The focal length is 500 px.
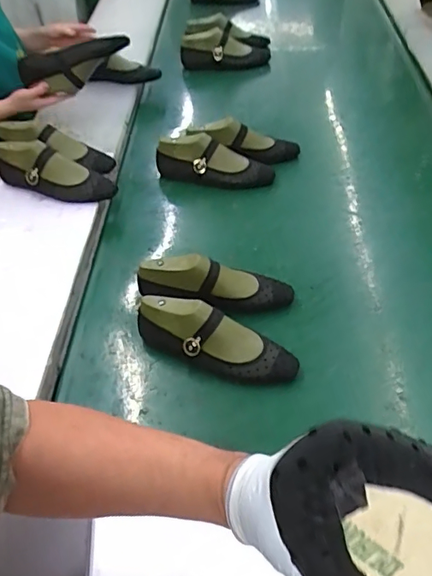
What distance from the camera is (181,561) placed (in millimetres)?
564

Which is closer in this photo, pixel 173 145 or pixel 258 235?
pixel 258 235

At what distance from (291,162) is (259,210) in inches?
7.67

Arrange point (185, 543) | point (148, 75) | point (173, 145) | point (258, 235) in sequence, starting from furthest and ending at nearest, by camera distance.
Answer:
point (148, 75) > point (173, 145) > point (258, 235) > point (185, 543)

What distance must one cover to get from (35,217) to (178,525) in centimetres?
78.9

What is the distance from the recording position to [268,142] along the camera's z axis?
1268 millimetres

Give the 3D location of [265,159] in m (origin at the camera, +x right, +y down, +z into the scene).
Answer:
(0.123, -0.313, 1.242)

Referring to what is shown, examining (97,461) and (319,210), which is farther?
(319,210)

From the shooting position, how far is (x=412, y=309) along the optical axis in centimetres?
89.7

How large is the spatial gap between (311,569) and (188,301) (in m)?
0.63

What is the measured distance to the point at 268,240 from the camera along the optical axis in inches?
42.01

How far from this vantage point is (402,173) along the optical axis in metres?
1.20

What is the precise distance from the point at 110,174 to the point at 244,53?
806 millimetres

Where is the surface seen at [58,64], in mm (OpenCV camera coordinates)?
(-418, -591, 1383)

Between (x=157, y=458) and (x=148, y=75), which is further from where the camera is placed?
(x=148, y=75)

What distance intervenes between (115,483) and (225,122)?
3.388 feet

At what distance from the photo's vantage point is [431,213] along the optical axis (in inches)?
42.69

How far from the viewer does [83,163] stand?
46.53 inches

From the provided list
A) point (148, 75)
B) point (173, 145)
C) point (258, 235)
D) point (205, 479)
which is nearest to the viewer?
point (205, 479)

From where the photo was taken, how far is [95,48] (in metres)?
1.39

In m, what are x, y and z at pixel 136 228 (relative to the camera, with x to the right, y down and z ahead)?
(-0.182, -0.135, 1.161)

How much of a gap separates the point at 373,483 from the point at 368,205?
1.04 m

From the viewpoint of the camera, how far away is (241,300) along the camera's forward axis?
902 millimetres
